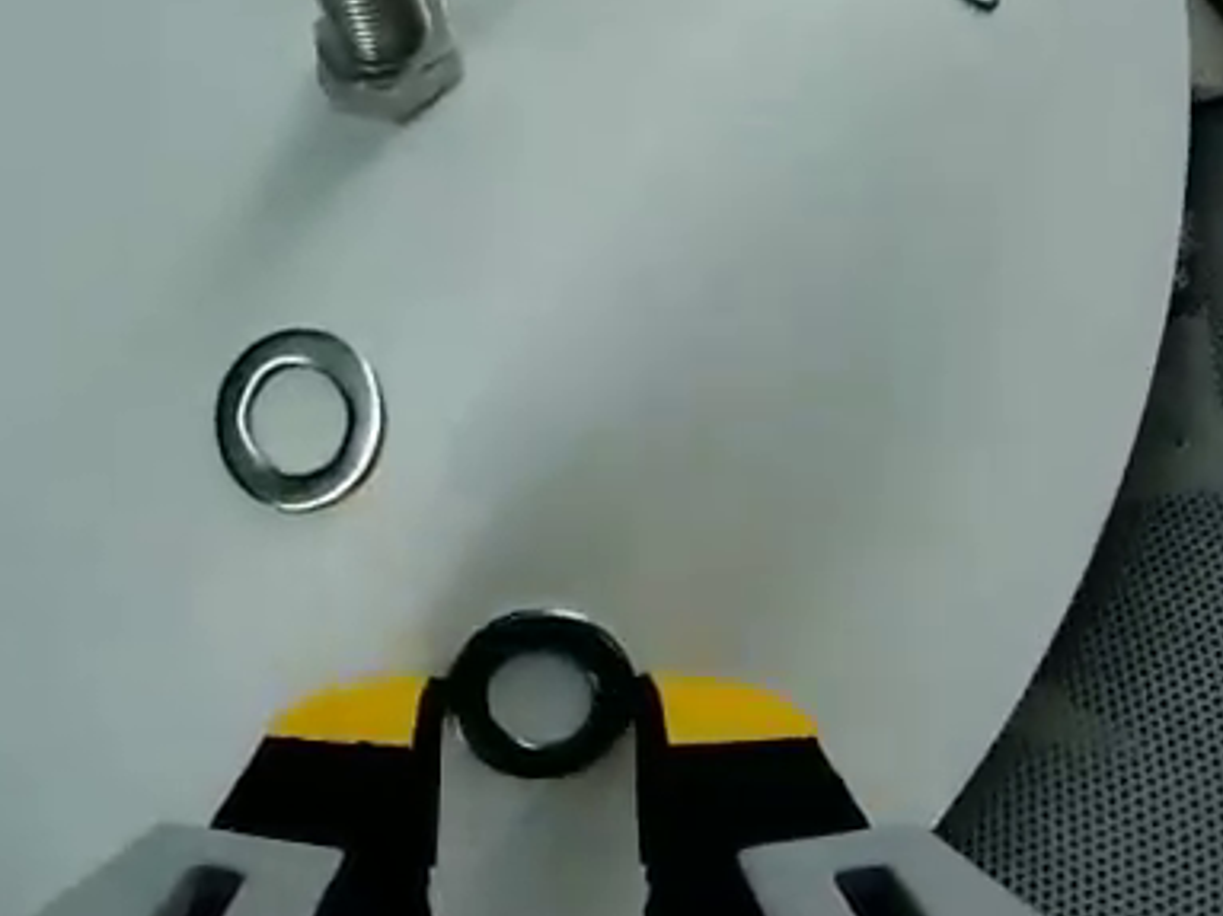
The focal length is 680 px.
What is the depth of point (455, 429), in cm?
13.0
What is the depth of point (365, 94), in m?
0.130
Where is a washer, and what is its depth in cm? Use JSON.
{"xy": [317, 352], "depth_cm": 13.1}
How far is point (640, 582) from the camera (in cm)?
12.6
